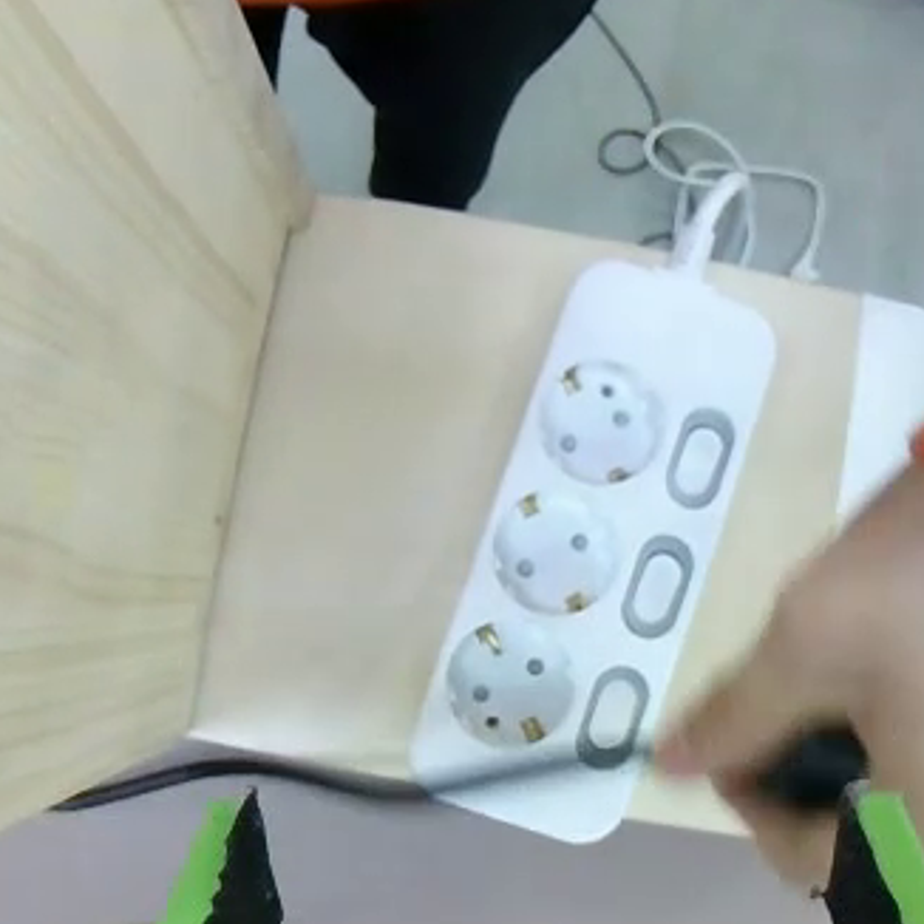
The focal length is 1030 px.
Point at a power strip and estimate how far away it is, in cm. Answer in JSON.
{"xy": [590, 545], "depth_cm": 30.9}
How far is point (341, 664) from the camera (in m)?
0.34
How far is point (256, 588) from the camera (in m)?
0.34
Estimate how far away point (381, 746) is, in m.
0.34
